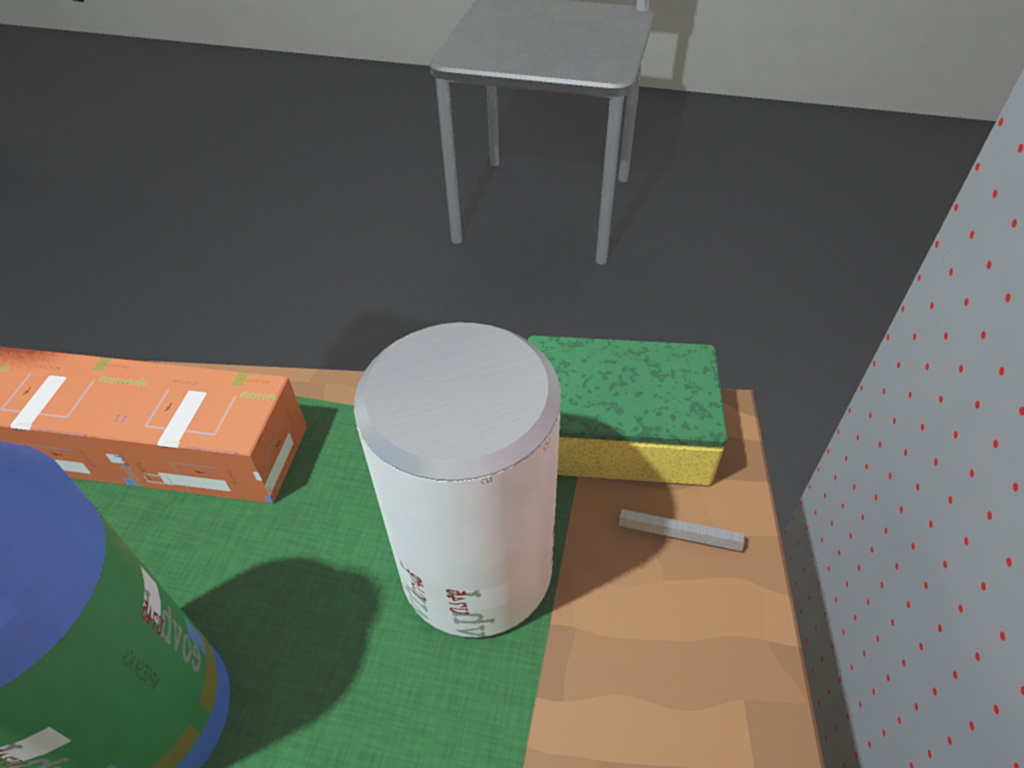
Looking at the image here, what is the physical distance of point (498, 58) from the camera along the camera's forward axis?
153.3cm

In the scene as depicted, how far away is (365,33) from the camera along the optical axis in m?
2.52

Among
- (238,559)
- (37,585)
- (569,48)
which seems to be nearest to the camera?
(37,585)

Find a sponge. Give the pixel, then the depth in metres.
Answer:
(637, 409), 0.328 metres

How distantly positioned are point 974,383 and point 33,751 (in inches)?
13.52

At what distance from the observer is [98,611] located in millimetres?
195

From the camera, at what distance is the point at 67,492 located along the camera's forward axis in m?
0.19

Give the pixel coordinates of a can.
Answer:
(465, 471)

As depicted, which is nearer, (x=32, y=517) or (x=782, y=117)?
(x=32, y=517)

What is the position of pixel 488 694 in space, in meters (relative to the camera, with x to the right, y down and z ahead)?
(-0.009, 0.122, 0.281)

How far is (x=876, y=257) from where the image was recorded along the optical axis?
5.862 feet

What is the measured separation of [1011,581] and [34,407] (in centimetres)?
41.1

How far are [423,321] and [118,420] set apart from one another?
4.409 ft

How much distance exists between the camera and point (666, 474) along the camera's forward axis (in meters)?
0.34

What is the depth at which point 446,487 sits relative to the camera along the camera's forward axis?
210mm

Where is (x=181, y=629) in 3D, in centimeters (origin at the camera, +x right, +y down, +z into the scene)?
(-11.4, 8.4, 24.6)

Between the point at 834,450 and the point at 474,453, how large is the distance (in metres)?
0.29

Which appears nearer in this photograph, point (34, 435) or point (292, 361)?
point (34, 435)

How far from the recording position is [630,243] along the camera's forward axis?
6.043 feet
